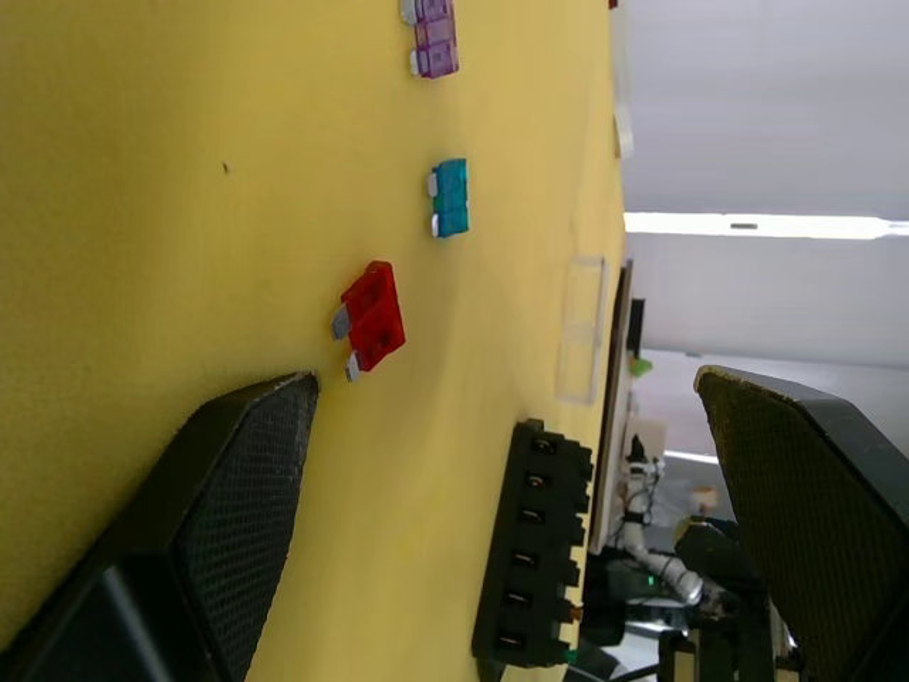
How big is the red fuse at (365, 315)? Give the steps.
True size ≈ 1.8 cm
Edges: (358, 277), (375, 365)
Size in the image = sqrt((375 - 358)^2 + (365 - 277)^2) = 90 px
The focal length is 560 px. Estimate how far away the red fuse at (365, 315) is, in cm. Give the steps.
Depth = focal length * true size / size in the image = 560 * 1.8 / 90 = 11.2 cm
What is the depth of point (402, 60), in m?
0.117
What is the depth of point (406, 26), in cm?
11.5
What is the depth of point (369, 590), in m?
0.121
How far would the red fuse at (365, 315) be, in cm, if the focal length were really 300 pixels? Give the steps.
Depth = focal length * true size / size in the image = 300 * 1.8 / 90 = 6.0 cm
